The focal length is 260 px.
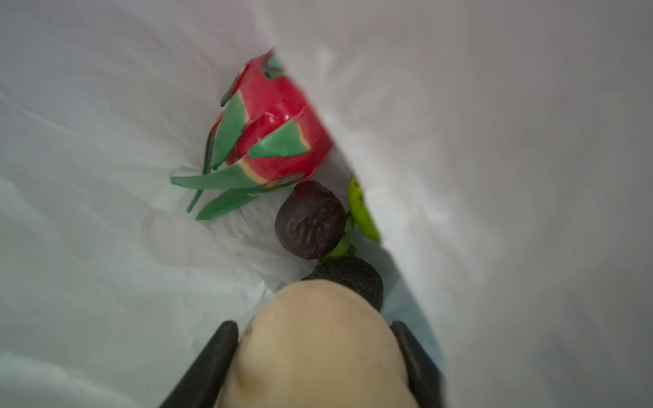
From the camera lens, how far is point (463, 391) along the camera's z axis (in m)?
0.188

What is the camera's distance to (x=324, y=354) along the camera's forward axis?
0.075 metres

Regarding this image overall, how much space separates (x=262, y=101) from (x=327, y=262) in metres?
0.124

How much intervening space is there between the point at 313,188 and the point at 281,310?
0.125 m

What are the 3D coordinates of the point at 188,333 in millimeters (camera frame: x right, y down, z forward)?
(-136, 118, 249)

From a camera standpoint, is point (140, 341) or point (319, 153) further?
point (140, 341)

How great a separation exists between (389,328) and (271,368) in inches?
1.63

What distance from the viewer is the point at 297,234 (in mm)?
196

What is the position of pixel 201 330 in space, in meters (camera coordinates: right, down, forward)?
(-0.122, 0.114, 0.248)

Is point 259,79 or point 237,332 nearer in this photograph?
point 237,332

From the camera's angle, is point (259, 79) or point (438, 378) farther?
point (259, 79)

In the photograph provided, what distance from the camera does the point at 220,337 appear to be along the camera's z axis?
0.270 ft

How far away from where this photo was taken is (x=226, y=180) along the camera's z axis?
7.64 inches

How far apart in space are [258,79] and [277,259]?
0.149m

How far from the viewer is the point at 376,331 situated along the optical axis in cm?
8.5

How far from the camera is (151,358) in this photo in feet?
0.825

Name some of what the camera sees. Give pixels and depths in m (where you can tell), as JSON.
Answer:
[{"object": "beige pear", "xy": [318, 369], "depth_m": 0.072}, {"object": "black fruit", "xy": [309, 223], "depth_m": 0.194}, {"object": "dragon fruit", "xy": [279, 119], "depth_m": 0.165}, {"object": "light-green fruit", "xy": [362, 210]}]

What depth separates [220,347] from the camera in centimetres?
7.9
